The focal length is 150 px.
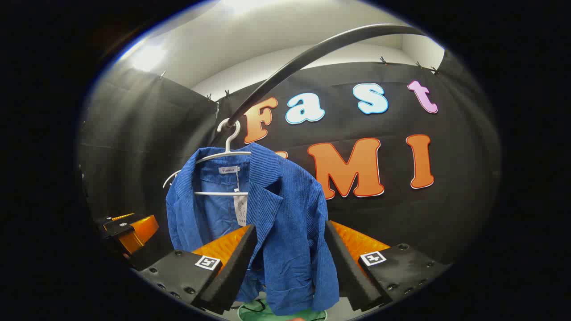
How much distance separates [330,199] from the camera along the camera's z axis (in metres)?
0.67

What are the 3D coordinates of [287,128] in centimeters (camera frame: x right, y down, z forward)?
(0.8, -24.5, 84.0)

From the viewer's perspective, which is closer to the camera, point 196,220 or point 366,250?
point 366,250

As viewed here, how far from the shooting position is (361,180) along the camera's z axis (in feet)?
2.03

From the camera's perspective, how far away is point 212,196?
32.4cm

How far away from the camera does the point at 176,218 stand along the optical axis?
0.25 metres

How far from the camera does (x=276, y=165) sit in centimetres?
27.8

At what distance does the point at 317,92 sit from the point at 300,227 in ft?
2.82

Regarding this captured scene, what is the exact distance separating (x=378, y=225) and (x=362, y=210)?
0.429 ft

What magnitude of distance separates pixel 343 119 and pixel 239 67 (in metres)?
1.91

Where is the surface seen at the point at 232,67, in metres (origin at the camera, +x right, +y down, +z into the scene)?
(-0.878, -1.763, 1.684)

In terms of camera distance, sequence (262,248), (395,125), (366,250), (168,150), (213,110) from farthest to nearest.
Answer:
(213,110) → (168,150) → (395,125) → (262,248) → (366,250)

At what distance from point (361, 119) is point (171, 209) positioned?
90.4 cm

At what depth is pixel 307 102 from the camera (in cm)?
81.4

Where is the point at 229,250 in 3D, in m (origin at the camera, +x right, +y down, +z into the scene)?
(-0.045, 0.078, 0.088)

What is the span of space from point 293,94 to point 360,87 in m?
0.45

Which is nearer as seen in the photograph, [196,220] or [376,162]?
[196,220]

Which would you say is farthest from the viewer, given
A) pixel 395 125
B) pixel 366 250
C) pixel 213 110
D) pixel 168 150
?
pixel 213 110

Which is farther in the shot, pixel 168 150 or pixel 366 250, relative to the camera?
pixel 168 150

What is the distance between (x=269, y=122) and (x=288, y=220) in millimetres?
786

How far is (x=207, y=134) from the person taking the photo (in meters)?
1.09

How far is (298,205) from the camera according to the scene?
0.28 meters

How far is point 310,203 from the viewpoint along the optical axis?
274 millimetres
